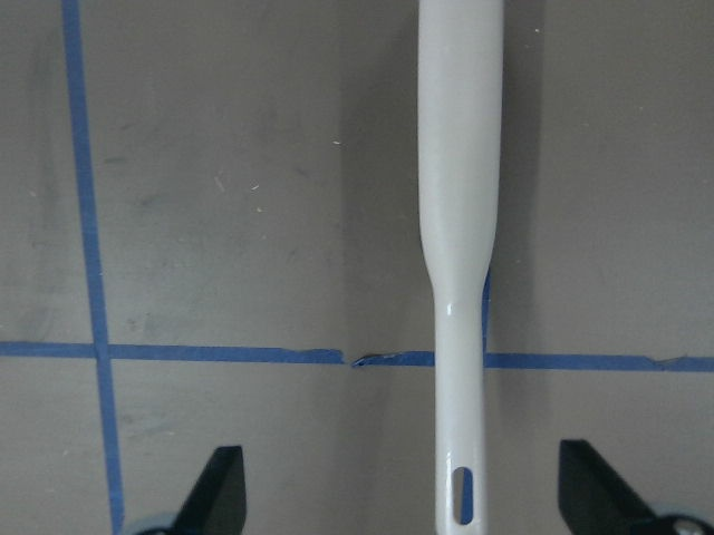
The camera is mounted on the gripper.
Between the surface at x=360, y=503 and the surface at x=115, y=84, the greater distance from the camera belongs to the surface at x=360, y=503.
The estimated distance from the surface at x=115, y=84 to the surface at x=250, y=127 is 3 inches.
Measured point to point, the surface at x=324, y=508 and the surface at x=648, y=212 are 11 inches apart.
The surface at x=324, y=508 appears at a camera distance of 14 inches.
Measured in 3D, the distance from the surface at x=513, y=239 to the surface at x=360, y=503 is 8 inches.
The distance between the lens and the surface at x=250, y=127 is 12 inches.
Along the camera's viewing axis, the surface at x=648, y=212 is 12 inches out.
